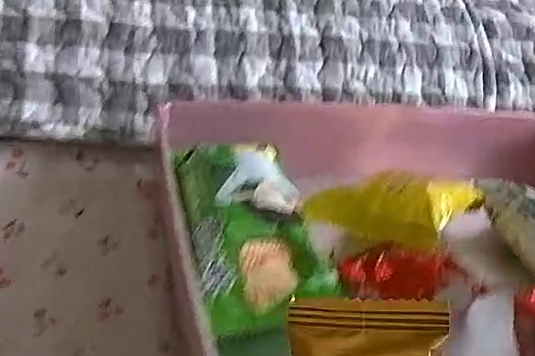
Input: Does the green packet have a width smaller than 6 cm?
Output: yep
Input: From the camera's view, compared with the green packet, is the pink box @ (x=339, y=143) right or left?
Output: right
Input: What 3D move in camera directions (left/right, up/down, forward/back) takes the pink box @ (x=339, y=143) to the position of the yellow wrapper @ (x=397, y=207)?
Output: right 2.8 cm / down 4.2 cm / back 7.5 cm
